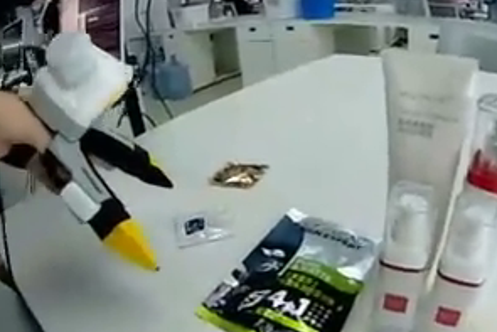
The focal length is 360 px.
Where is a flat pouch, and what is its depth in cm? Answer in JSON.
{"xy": [290, 289], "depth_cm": 28.7}
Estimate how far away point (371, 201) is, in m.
0.390
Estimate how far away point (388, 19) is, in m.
2.505
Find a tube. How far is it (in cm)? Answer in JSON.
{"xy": [425, 139], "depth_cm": 20.4}
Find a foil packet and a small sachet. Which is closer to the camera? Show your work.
Foil packet: pixel (235, 177), depth ≈ 47.3 cm
Small sachet: pixel (199, 230), depth ≈ 38.0 cm
Comparison: 38.0 < 47.3
Answer: small sachet
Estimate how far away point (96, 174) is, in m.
0.272
